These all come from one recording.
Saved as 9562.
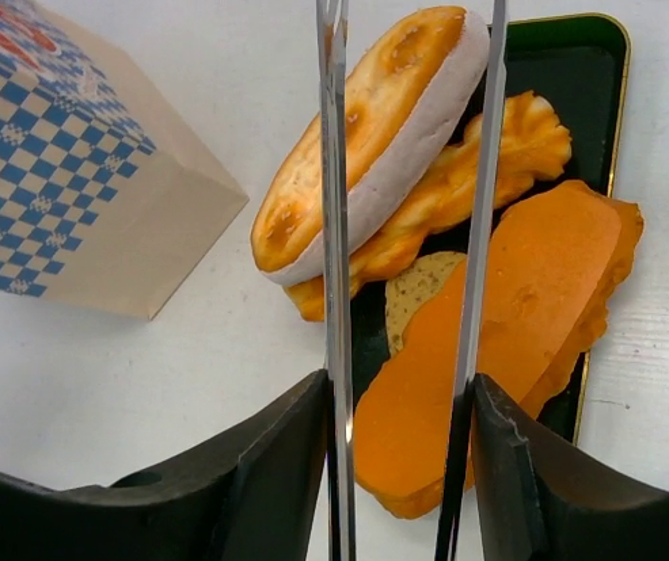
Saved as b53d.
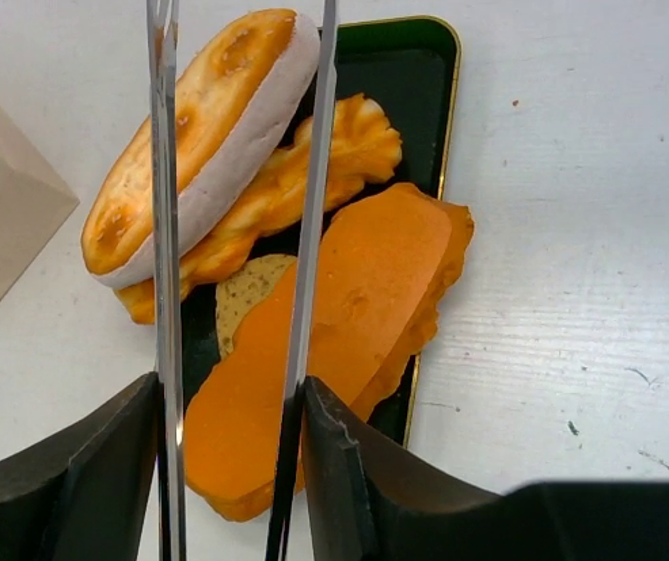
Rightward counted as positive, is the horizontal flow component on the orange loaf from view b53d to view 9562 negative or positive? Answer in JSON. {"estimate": "positive"}
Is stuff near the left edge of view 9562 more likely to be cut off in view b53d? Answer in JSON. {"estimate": "yes"}
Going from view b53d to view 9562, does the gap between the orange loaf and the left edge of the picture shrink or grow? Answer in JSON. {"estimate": "grow"}
